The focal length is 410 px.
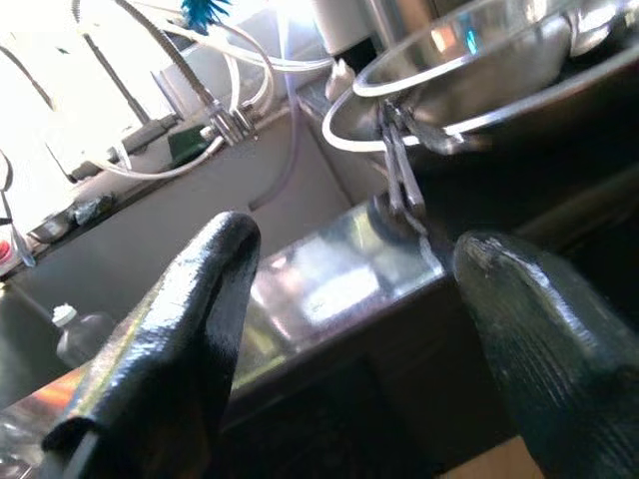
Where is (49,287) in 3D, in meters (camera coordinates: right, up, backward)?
(-0.429, -0.084, -0.630)

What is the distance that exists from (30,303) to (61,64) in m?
0.369

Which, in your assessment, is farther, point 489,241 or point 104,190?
point 104,190

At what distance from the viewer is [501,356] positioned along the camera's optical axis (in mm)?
77

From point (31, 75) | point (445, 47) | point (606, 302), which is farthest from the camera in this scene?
point (31, 75)

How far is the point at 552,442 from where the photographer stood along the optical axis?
0.209 ft

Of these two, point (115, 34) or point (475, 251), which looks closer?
point (475, 251)

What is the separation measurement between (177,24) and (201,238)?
1.642 feet

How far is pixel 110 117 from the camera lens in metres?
0.587

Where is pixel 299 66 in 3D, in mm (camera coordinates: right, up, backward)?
(-27, 231, -543)

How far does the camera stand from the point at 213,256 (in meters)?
0.072

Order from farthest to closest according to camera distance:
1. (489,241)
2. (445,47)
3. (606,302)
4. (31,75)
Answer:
(31,75) > (445,47) > (489,241) > (606,302)

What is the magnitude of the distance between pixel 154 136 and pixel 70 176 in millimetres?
138

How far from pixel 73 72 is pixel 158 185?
0.188m

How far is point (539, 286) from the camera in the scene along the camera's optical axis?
2.57 inches

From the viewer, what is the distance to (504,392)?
0.247 ft

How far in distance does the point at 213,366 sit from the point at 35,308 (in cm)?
72.0

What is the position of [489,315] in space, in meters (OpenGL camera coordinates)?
(0.036, -0.017, -0.082)

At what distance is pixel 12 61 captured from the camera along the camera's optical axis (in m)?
0.514

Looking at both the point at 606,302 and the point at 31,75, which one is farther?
the point at 31,75

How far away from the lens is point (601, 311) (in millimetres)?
59

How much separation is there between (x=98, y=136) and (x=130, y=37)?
0.150 m

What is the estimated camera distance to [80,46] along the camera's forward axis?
53.4cm
